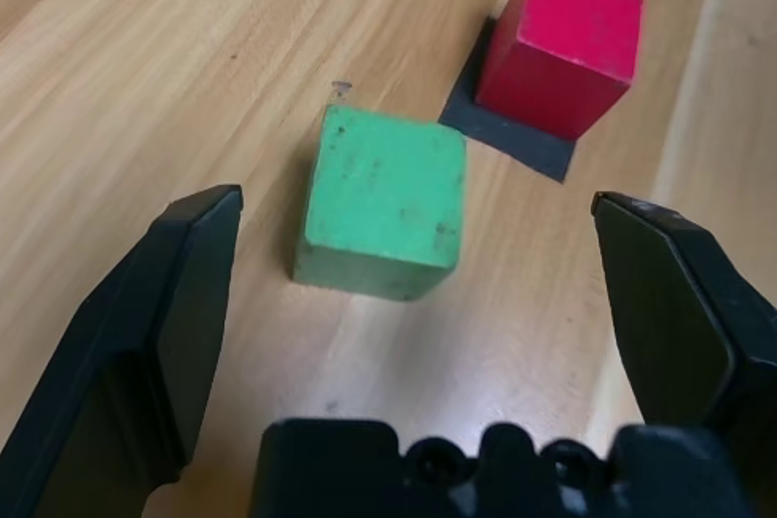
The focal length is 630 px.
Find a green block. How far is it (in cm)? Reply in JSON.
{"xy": [382, 225], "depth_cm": 15.6}
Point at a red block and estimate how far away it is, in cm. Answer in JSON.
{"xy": [559, 66], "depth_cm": 19.3}
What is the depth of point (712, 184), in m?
0.225
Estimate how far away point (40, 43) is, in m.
0.202
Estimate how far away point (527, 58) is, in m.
0.193
